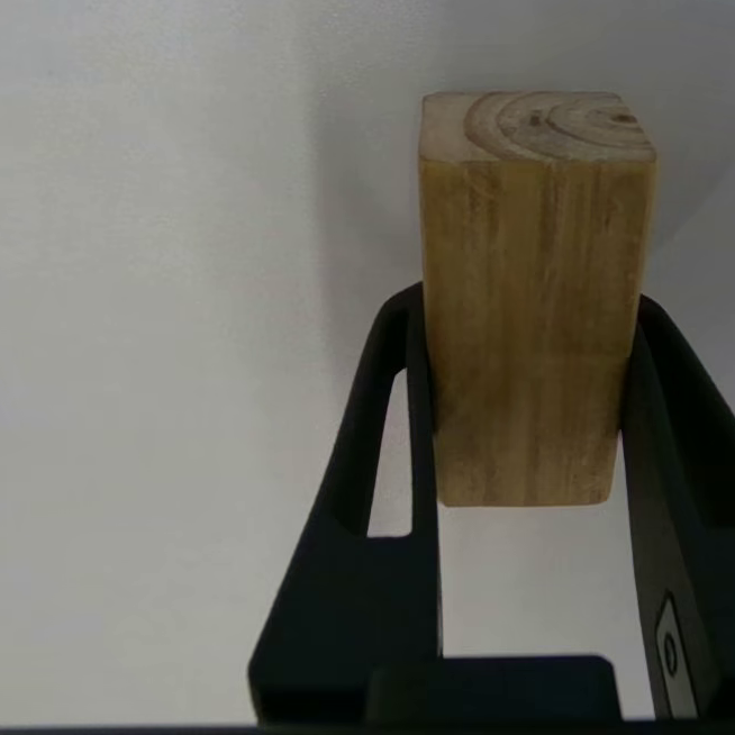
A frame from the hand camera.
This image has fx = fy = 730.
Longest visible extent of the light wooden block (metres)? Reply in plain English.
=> around 0.064 meters
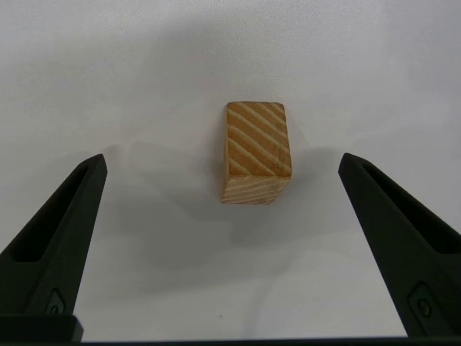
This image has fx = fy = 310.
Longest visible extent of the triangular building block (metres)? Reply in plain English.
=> around 0.046 meters
